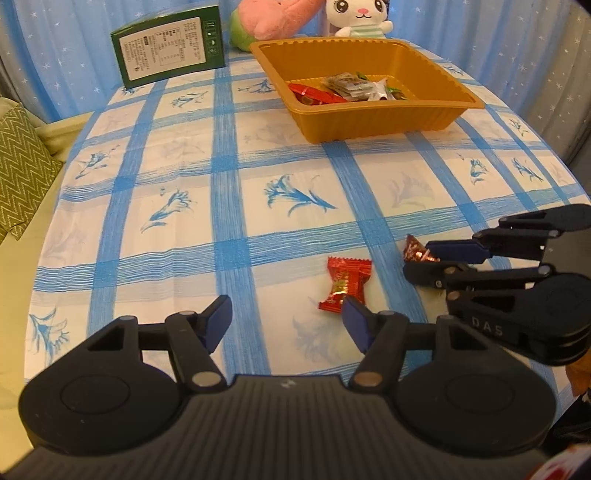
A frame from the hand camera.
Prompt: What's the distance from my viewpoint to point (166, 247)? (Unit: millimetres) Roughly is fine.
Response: 215

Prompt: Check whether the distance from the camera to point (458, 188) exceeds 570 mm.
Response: no

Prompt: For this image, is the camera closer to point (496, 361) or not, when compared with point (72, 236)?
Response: yes

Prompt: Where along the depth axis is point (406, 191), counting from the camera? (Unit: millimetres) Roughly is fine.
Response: 252

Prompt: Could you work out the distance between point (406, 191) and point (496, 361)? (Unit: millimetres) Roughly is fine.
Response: 220

